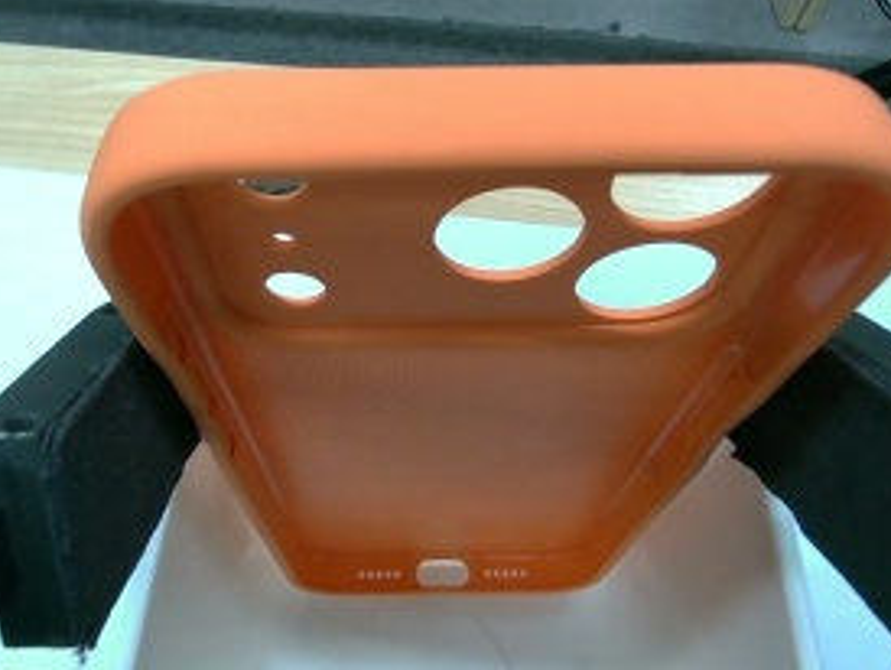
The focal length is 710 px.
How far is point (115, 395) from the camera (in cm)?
7.4
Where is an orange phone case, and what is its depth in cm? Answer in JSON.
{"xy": [463, 421], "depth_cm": 10.0}
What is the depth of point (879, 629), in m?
0.182
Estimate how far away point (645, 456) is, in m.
0.113
